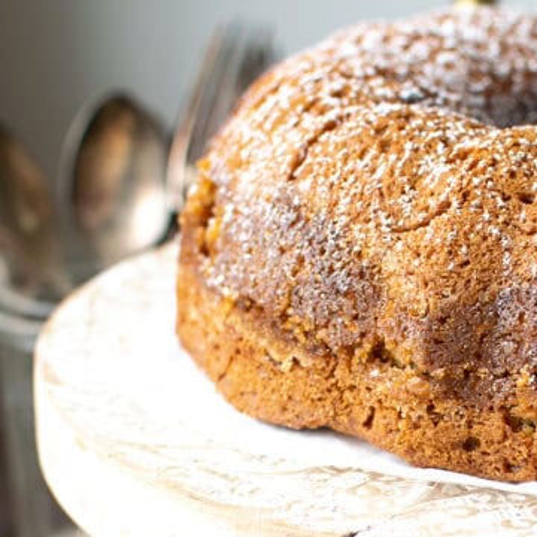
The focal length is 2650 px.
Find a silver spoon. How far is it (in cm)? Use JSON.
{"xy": [117, 179], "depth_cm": 104.2}
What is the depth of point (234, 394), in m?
0.738
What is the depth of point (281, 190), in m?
0.724
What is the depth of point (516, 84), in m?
0.809
